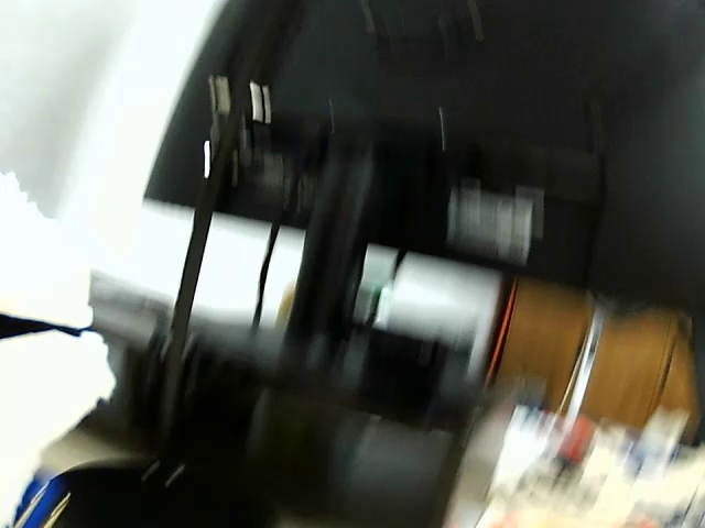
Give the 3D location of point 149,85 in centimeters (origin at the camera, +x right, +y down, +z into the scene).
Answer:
(-28.4, -23.7, 72.1)

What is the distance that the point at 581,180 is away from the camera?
0.514 meters

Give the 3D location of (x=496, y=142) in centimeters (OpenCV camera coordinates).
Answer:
(9.4, -11.4, 52.9)

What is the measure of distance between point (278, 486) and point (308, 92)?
34.0cm

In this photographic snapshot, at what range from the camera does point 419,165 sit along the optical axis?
0.546 m

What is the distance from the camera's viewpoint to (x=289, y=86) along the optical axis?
57.4 centimetres

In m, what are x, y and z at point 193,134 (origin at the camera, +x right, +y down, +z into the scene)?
(-0.199, -0.152, 0.650)

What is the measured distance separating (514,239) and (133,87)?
502 millimetres

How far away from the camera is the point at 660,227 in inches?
19.65

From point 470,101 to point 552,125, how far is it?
0.072 meters

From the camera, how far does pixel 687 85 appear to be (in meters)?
0.483

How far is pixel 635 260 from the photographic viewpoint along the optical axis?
0.507 m

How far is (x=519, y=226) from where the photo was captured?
1.738 feet

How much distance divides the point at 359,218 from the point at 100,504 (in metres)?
0.304

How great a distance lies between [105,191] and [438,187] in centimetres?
43.7

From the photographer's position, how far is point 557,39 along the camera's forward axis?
51.1cm

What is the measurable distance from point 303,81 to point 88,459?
0.381 metres

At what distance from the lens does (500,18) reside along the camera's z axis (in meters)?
0.523
